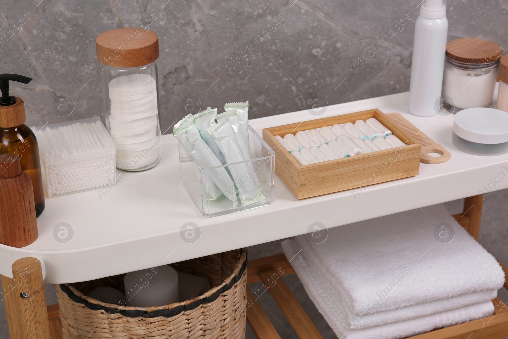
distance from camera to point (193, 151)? Around 0.951 m.
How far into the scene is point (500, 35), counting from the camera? Around 1.328 m.
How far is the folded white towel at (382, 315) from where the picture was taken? Around 1.051 m.
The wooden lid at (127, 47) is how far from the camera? Around 0.951 m.
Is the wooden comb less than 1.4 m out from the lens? Yes.
